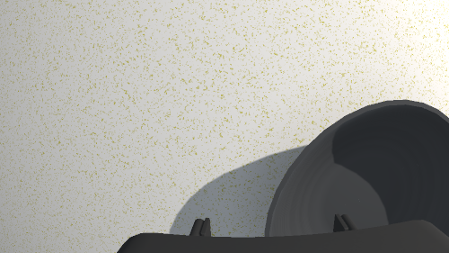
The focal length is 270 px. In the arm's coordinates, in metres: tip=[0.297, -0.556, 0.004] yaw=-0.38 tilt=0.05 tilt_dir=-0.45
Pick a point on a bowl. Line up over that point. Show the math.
Bowl: pixel (377, 173)
Going straight down, the gripper lands at: (260, 177)
Error right in the image ≈ 0.088 m
Error up in the image ≈ -0.002 m
Image right, in the arm's axes = (cos(yaw), sin(yaw)) = (cos(-0.38), sin(-0.38)) = (0.929, -0.371)
Image up, in the arm's axes = (-sin(yaw), cos(yaw)) = (0.371, 0.929)
Move = error right × image right + error up × image up = 0.088 × (0.929, -0.371) + (-0.002) × (0.371, 0.929) = (0.081, -0.035) m
New position = tip + move = (0.297, -0.556) + (0.081, -0.035) = (0.378, -0.591) m
Length of the move = √(0.081² + (-0.035)²) = 0.088 m
Lined up already (within 0.02 m)? 0.088 ≥ 0.02, so no
